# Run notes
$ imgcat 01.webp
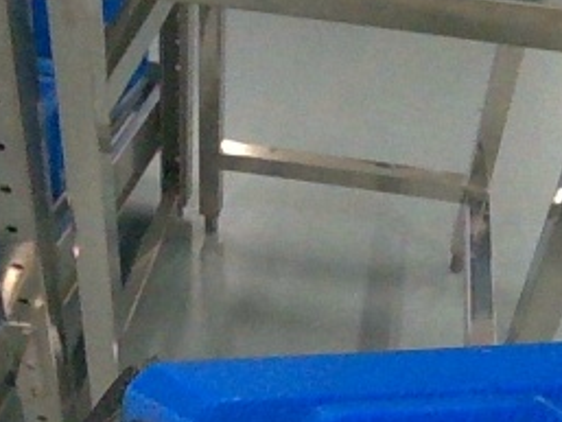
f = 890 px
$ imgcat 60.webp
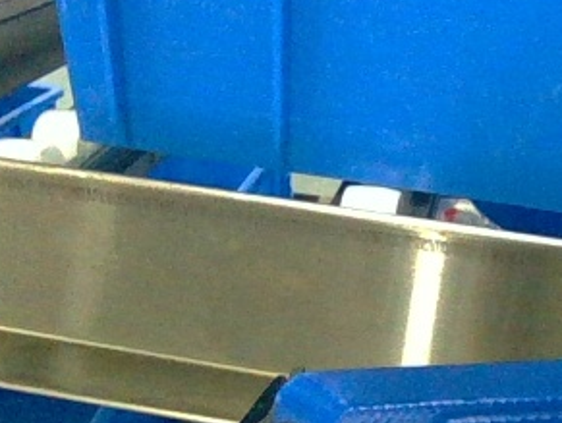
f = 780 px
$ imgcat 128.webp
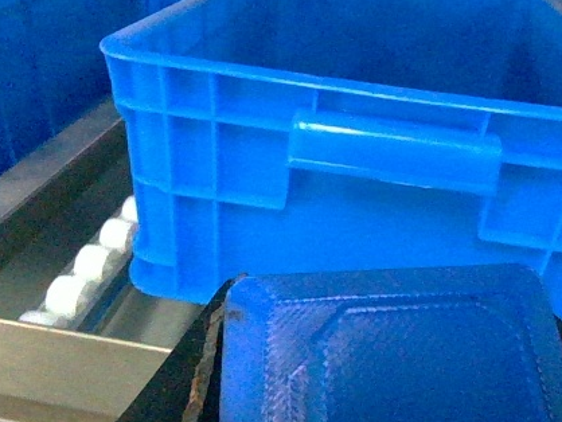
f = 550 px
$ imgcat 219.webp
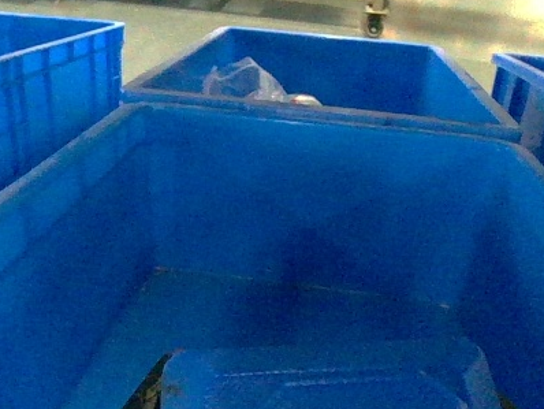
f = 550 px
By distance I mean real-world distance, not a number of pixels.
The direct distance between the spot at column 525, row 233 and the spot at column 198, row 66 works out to 47 cm.
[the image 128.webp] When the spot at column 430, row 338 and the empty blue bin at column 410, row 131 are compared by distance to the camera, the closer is the spot at column 430, row 338.
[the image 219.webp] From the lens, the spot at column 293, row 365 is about 7 cm away.
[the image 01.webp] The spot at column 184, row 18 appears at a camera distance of 141 cm.
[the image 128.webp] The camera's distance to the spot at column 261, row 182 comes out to 30 cm.
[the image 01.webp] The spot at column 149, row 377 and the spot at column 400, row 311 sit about 149 cm from each other.
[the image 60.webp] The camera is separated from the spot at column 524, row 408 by 7 cm.
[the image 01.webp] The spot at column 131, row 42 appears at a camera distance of 91 cm.
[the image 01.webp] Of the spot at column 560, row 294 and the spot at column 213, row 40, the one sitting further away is the spot at column 213, row 40.
